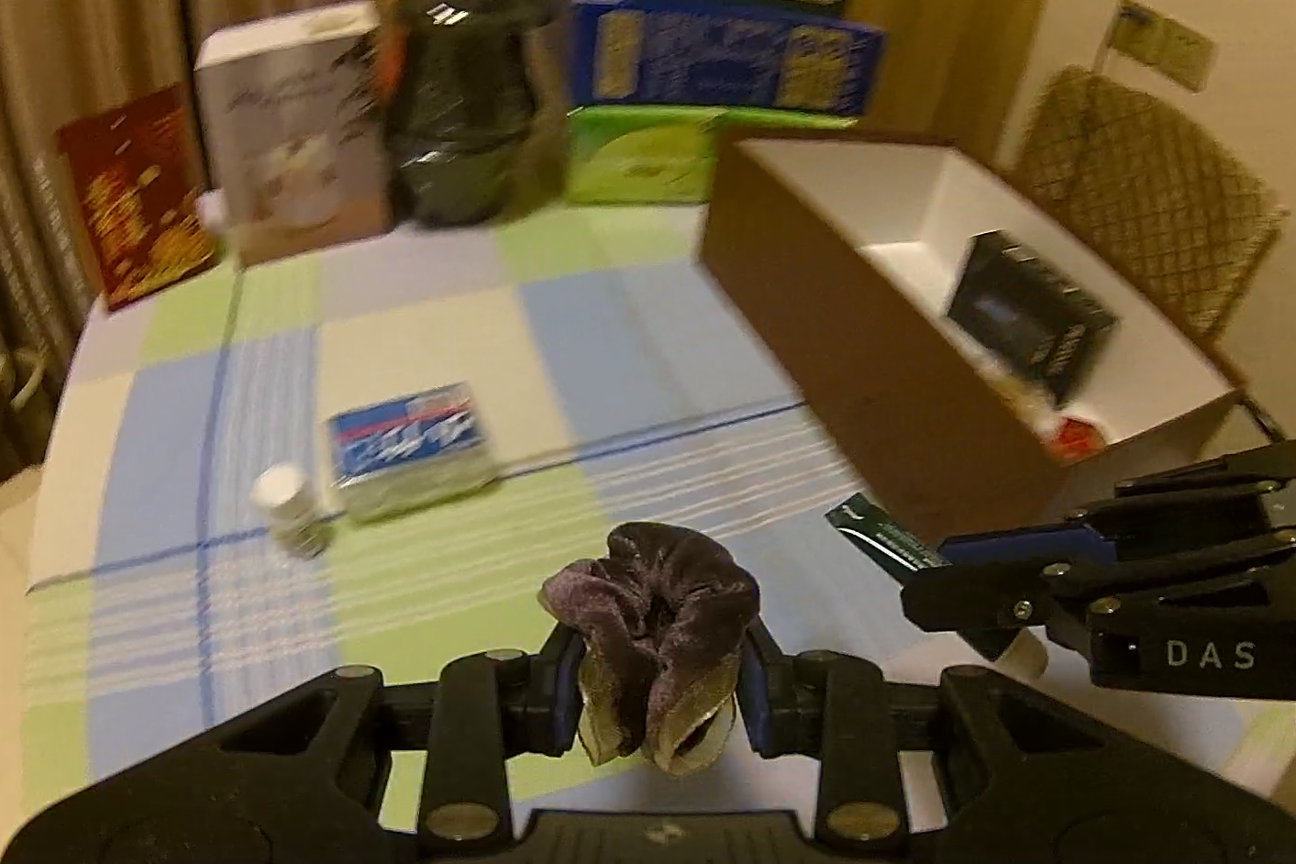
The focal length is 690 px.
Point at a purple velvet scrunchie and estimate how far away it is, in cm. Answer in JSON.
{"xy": [655, 602], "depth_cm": 13.9}
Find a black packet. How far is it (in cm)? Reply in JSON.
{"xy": [1026, 317], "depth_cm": 45.4}
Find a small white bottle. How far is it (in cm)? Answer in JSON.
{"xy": [288, 510], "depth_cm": 28.8}
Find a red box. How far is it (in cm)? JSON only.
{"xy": [137, 198], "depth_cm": 36.8}
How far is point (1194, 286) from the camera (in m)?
0.699
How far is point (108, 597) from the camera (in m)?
0.270
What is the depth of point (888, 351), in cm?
34.1
